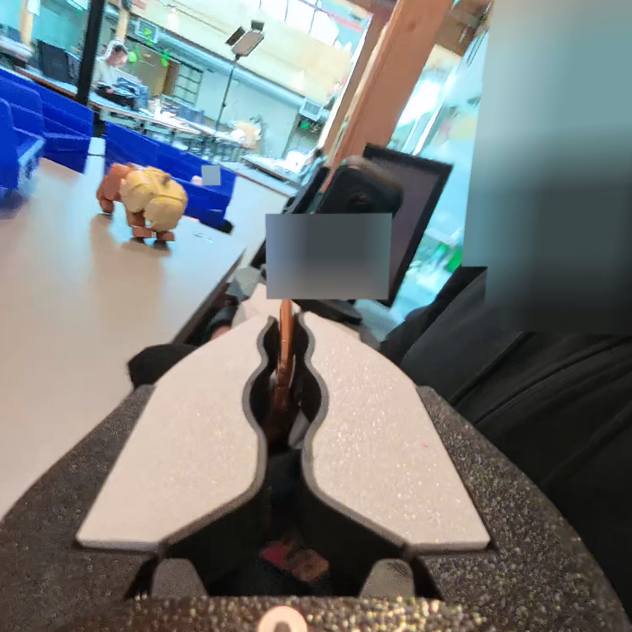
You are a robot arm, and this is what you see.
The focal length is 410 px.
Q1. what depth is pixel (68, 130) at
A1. 82.8 cm

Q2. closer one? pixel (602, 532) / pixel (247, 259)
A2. pixel (602, 532)

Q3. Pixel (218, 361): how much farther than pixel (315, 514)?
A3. 3.3 cm

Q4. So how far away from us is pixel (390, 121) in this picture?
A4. 172.9 cm

